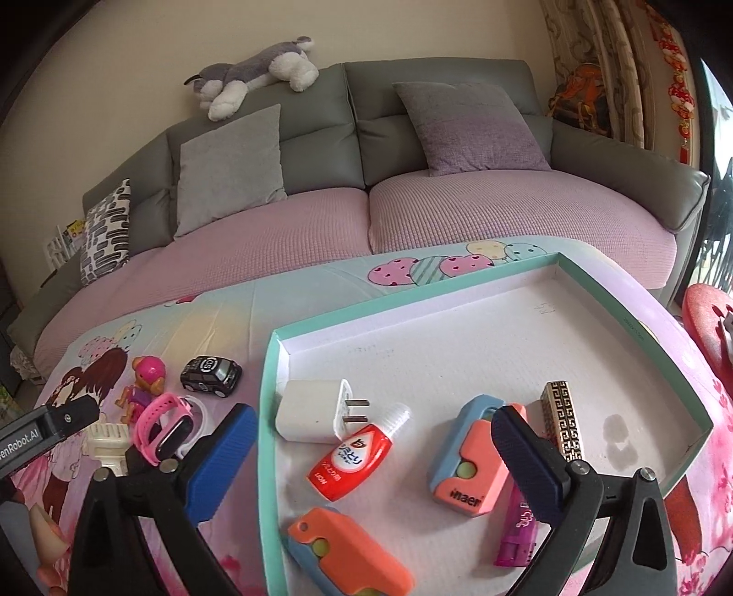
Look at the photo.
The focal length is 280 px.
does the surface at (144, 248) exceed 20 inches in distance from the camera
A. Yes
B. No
A
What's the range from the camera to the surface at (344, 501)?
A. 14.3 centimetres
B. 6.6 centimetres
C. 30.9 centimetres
A
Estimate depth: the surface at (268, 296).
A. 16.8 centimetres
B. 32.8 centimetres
B
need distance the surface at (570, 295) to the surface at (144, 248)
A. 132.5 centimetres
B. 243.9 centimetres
A
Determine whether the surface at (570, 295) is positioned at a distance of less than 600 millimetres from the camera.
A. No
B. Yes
B
